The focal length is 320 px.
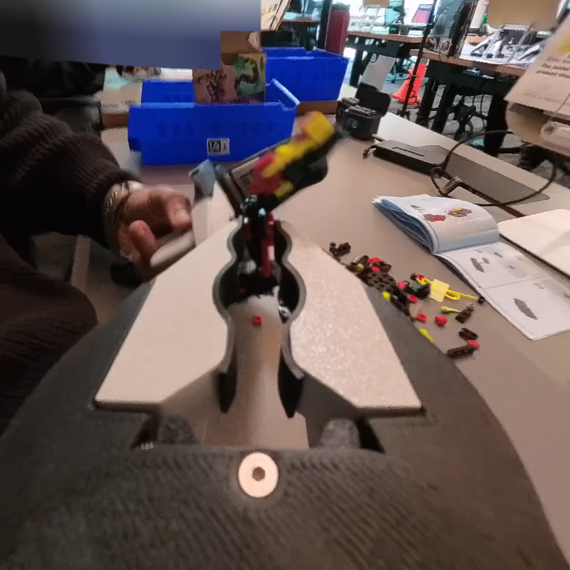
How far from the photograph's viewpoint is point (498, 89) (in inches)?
67.76

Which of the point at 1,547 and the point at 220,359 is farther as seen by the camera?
the point at 220,359

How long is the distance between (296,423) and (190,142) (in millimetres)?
480

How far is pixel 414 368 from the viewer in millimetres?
75

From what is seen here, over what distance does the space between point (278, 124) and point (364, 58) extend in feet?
10.57

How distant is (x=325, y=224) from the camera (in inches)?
17.59

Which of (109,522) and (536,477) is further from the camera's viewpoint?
(536,477)

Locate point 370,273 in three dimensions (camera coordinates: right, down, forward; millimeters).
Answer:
(93, -17, 372)

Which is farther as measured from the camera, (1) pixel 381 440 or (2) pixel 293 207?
(2) pixel 293 207

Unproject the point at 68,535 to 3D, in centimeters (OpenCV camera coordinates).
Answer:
(-2.9, 3.3, 4.5)

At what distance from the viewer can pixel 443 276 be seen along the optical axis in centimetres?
38.3

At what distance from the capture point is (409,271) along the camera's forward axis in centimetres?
38.4

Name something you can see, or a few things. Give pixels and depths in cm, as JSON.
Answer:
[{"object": "blue bin", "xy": [208, 132], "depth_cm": 52.4}, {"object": "open instruction booklet", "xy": [460, 232], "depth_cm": 41.9}, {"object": "lego model", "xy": [286, 165], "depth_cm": 13.0}, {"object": "tabletop", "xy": [551, 420], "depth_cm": 26.8}]

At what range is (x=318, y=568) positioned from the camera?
46 mm

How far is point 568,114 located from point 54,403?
487 millimetres

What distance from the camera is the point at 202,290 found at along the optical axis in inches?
3.57

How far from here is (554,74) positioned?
1.173 ft

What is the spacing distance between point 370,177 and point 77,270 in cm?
47.3
